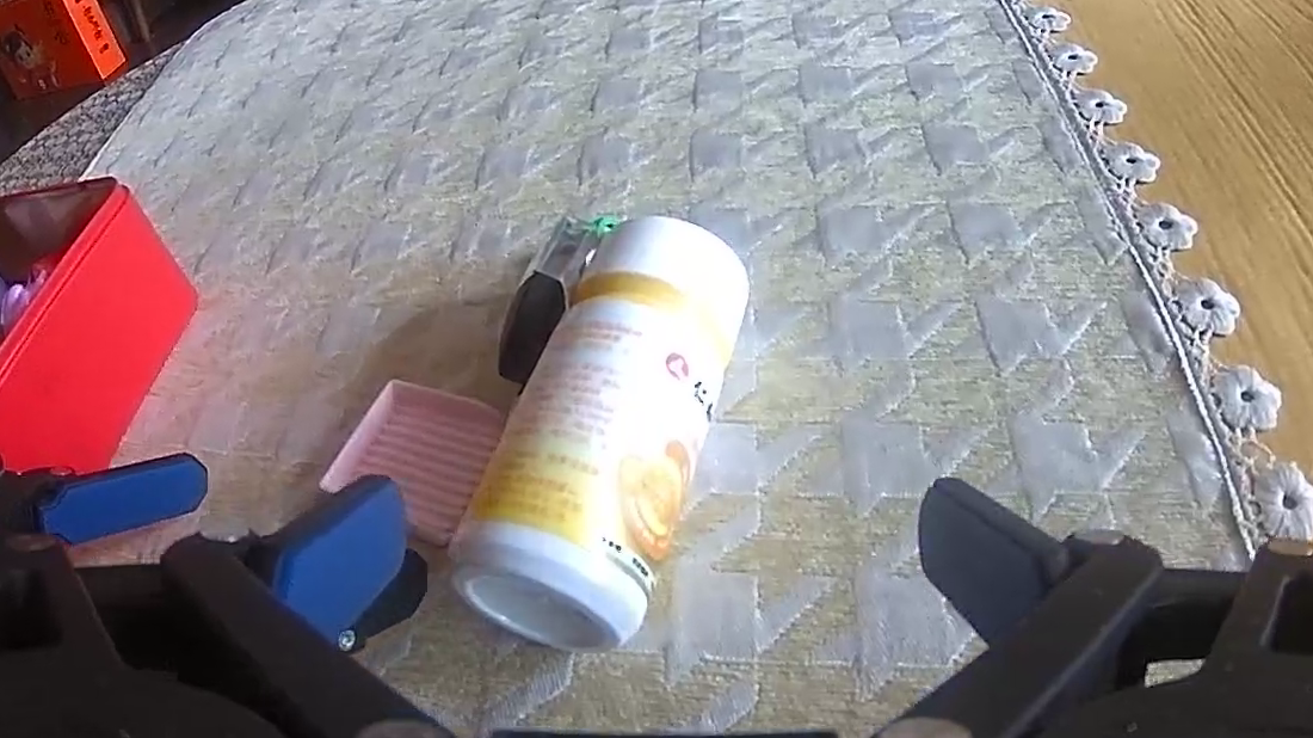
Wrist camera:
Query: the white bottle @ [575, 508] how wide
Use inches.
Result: About 1.7 in, judging by the image.
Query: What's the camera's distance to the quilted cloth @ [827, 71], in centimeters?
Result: That's 35.4 cm.
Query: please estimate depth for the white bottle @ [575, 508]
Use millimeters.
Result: Depth: 176 mm.
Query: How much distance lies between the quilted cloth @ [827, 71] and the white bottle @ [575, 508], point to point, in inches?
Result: Looks like 9.3 in.
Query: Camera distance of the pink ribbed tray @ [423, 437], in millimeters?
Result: It's roughly 252 mm from the lens.
